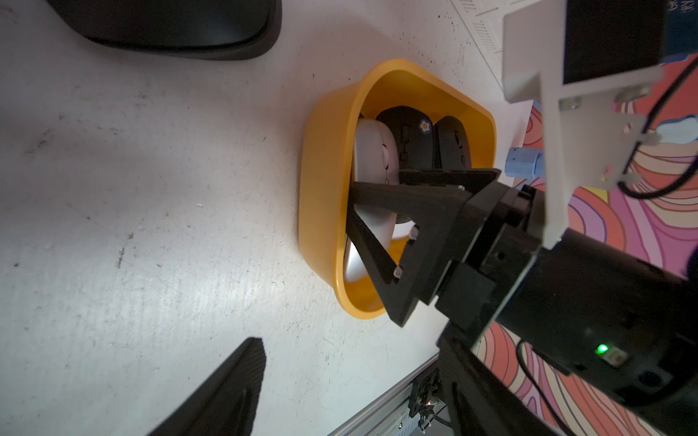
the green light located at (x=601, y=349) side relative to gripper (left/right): right
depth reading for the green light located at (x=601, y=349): 4 inches
